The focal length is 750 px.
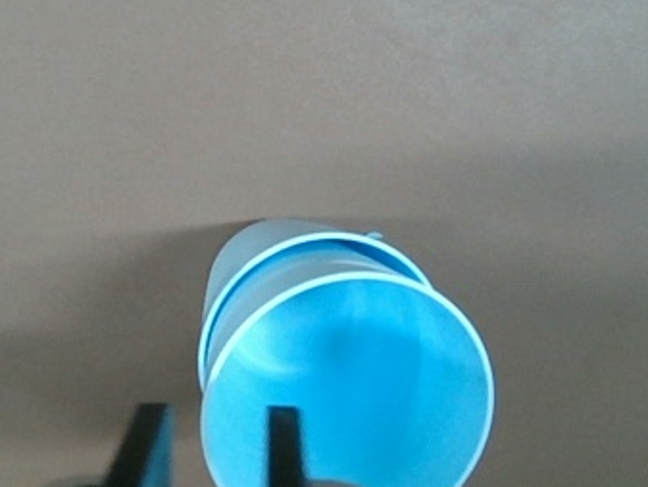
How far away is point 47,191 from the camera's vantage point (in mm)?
274

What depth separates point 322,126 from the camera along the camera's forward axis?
0.293m

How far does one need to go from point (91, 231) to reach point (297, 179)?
0.083m

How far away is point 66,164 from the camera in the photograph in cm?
27.3

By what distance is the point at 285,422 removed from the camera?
15.5 centimetres

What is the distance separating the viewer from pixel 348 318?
0.962 ft

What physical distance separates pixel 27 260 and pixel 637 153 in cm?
25.5

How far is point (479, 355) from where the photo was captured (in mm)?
203

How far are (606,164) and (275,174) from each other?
5.58 inches

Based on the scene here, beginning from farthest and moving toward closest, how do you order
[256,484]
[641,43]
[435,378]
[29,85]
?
[641,43] > [29,85] > [435,378] > [256,484]

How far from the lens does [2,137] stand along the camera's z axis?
0.266 meters

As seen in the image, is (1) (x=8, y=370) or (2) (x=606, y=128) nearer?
(1) (x=8, y=370)

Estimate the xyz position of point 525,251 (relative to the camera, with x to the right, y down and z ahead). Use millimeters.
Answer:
(84, 3, 323)

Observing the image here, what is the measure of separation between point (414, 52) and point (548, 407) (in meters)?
0.166

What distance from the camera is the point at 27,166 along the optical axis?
270mm

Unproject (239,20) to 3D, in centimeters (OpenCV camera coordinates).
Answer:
(-3.2, -8.5, 27.7)

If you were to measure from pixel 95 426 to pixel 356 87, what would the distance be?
171 millimetres

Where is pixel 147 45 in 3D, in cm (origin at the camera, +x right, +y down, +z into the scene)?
(-6.7, -7.4, 27.1)

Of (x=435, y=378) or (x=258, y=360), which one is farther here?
(x=258, y=360)

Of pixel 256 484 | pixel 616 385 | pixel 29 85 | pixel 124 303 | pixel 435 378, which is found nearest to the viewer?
pixel 256 484

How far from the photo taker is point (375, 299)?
0.914 ft

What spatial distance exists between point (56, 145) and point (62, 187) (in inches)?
0.64
